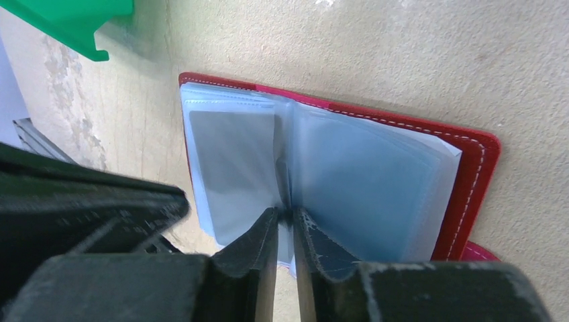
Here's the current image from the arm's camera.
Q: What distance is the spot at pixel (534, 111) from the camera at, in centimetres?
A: Close to 8.2 centimetres.
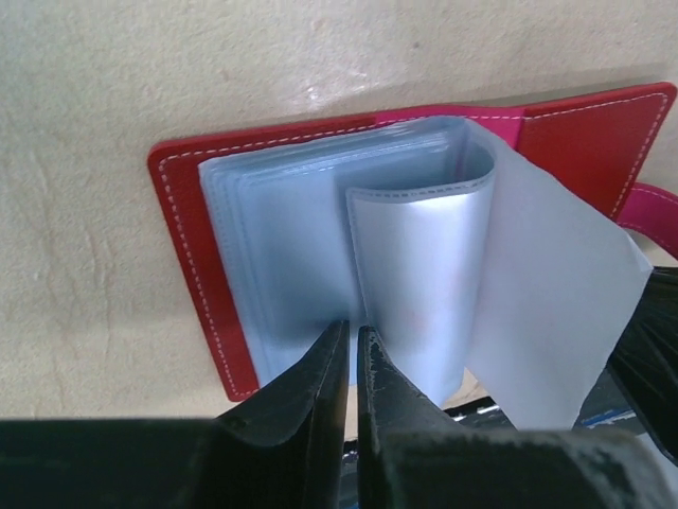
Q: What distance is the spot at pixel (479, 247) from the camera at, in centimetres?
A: Close to 12.5 centimetres.
